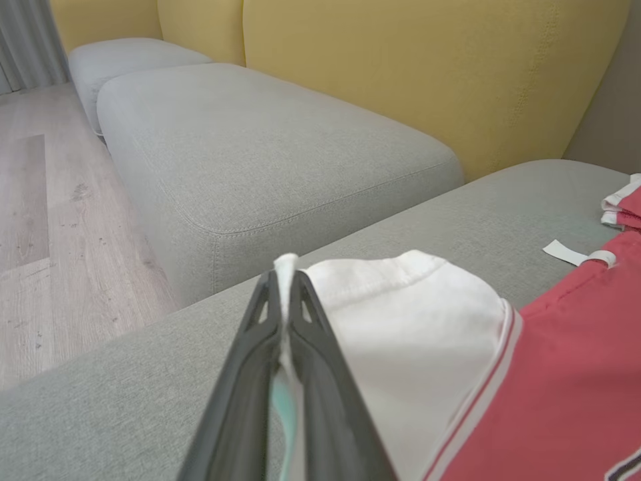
**Are the camera and the spot at <575, 455> separated by more than 120 millimetres? Return a boolean.**
True

**camera to the spot at <255, 49> distance pls
I need it in millimeters. Tell me briefly.**
Estimated at 1246 millimetres.

**I need to know which is nearer the camera, the spot at <613, 87> or the spot at <589, 356>. Tell me briefly.**
The spot at <589, 356>, I think.

**Distance from the spot at <613, 87> to the spot at <133, 370>? I need it in millimeters. Tell me briefly.**
Roughly 1002 millimetres in a straight line.

**Let me know the depth of the spot at <449, 282>. I need it in millimeters. Answer in a sentence.**
The camera is 152 millimetres from the spot at <449, 282>.

